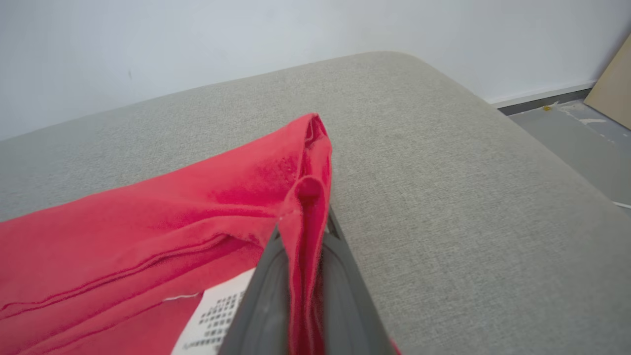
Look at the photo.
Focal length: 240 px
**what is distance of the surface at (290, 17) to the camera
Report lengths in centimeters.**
About 44.2 cm.

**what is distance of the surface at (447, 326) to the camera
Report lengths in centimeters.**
About 12.3 cm.

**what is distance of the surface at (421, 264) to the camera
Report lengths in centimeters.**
About 14.5 cm.

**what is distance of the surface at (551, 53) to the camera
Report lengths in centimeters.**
About 59.5 cm.

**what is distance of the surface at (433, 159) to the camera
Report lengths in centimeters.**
About 19.9 cm.

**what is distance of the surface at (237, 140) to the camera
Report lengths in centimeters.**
About 23.3 cm.

